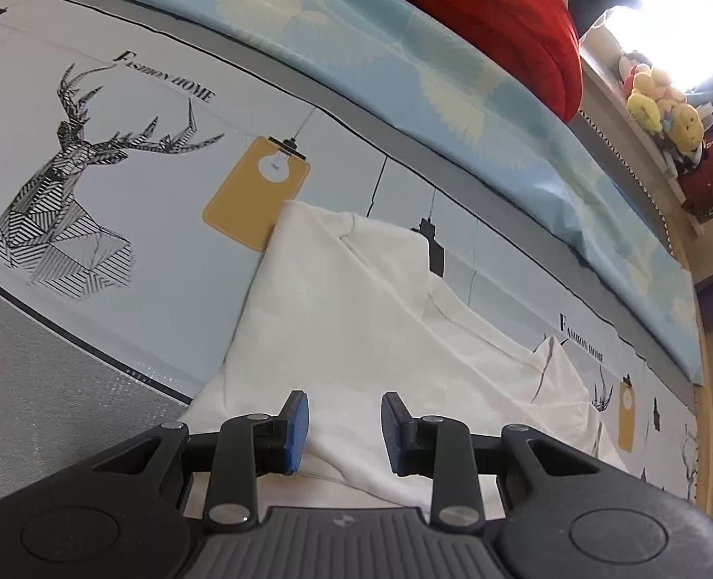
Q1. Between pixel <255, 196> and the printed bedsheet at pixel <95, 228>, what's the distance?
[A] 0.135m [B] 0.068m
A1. A

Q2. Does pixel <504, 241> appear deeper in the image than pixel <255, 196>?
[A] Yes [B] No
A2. A

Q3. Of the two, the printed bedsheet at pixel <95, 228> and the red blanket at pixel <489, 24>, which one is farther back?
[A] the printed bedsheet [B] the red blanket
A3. B

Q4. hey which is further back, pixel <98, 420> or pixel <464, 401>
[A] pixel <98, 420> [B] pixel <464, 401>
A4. B

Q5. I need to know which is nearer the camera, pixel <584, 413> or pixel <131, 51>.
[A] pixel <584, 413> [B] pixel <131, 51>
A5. B

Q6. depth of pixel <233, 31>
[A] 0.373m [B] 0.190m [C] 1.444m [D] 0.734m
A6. A

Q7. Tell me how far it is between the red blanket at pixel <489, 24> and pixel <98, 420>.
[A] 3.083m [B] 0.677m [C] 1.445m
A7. B

